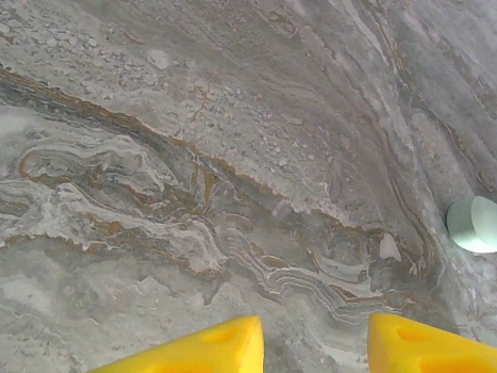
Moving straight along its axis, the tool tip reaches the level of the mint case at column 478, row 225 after 20.0 cm.
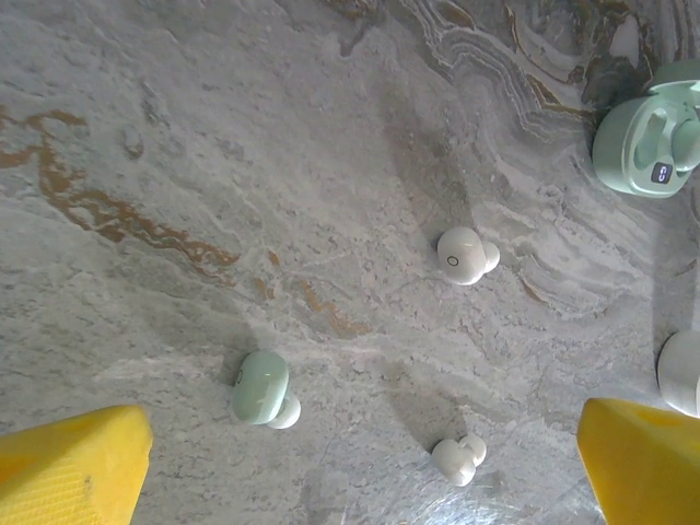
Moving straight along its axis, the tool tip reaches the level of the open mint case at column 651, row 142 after 11.5 cm.
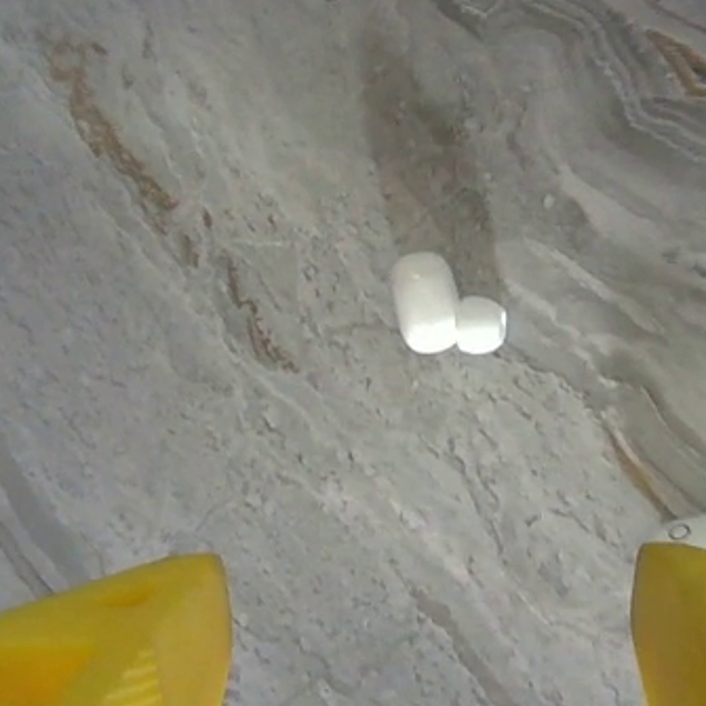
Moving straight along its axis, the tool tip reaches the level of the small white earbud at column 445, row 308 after 8.2 cm.
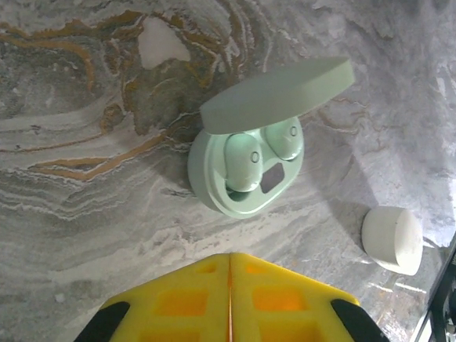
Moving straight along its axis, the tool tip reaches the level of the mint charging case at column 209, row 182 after 2.5 cm.
